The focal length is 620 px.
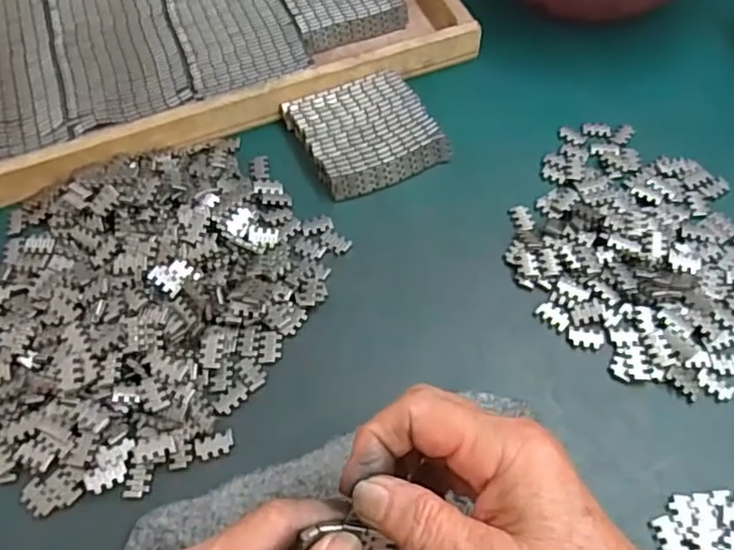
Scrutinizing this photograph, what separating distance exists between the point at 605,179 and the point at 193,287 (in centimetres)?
27.8

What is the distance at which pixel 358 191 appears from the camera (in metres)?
0.420

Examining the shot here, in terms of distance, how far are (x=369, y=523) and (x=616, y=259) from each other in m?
0.226

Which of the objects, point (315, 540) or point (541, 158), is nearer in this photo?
point (315, 540)

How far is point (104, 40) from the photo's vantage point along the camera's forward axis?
0.474m

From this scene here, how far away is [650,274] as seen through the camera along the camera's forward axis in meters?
0.366

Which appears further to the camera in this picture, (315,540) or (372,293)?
(372,293)

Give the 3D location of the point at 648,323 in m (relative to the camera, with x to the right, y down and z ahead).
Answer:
(0.162, 0.028, 0.357)

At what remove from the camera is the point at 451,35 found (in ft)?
1.512

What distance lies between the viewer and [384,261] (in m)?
0.397

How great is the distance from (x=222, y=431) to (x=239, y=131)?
220mm

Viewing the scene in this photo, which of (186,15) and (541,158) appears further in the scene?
(186,15)

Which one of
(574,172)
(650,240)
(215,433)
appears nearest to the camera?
(215,433)

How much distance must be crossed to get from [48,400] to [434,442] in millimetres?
230

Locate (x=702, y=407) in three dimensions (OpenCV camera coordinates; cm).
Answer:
(18.1, 7.1, 33.6)

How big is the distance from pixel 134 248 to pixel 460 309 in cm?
20.0

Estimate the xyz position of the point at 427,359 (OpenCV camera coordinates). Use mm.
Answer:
(35, 48, 363)

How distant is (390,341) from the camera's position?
14.57 inches

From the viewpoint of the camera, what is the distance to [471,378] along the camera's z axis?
356 millimetres

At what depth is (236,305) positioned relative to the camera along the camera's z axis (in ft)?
1.190

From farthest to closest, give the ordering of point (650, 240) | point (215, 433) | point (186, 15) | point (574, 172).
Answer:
point (186, 15)
point (574, 172)
point (650, 240)
point (215, 433)

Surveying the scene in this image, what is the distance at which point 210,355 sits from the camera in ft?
1.169

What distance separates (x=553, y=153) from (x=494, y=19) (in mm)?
153
